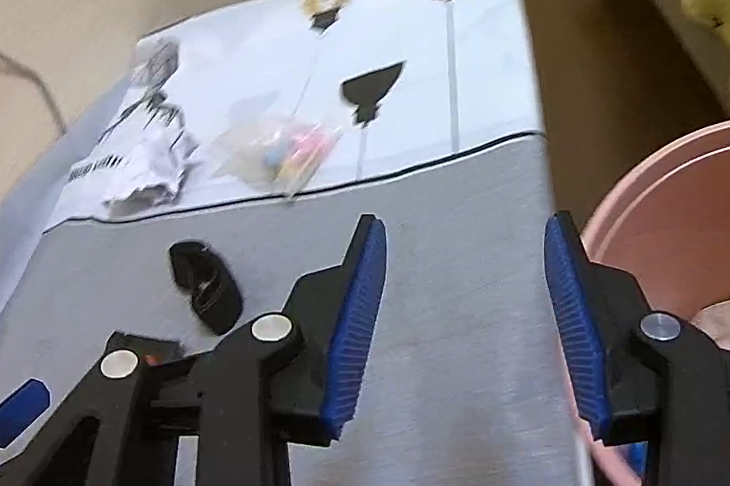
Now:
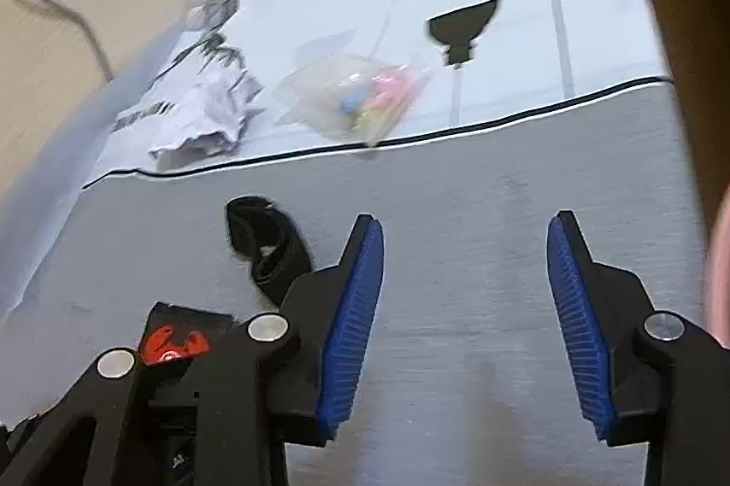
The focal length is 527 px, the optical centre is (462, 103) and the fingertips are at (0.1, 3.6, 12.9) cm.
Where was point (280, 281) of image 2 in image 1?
[216, 308]
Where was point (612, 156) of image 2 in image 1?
[486, 202]
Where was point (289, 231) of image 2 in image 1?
[221, 270]
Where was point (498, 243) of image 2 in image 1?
[392, 275]
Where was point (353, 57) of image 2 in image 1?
[276, 118]
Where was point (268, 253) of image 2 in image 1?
[204, 287]
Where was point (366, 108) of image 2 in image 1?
[286, 163]
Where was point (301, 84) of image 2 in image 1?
[231, 141]
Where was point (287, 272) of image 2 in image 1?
[220, 303]
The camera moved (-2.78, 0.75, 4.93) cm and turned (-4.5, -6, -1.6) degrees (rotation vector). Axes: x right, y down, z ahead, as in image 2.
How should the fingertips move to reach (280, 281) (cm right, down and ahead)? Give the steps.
Same point in image 1: (216, 308)
Lens distortion: too large to triangulate
Estimated depth ~ 22.4 cm
Right of the camera ~ -8.4 cm
Down from the camera ~ 8.2 cm
Offset = (right, down, depth) - fingertips = (-8.4, 8.2, 22.4) - (0.1, 3.6, 12.9) = (-8.5, 4.6, 9.5) cm
If I closed now, would that point be between the fingertips? no
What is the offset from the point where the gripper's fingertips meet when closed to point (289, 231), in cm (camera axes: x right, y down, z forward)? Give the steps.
Same point in image 1: (221, 270)
Lens distortion: too large to triangulate
Estimated depth ~ 24.0 cm
Right of the camera ~ -8.4 cm
Down from the camera ~ 6.2 cm
Offset = (right, down, depth) - fingertips = (-8.4, 6.2, 24.0) - (0.1, 3.6, 12.9) = (-8.5, 2.6, 11.1) cm
If I closed now, would that point be between the fingertips? no
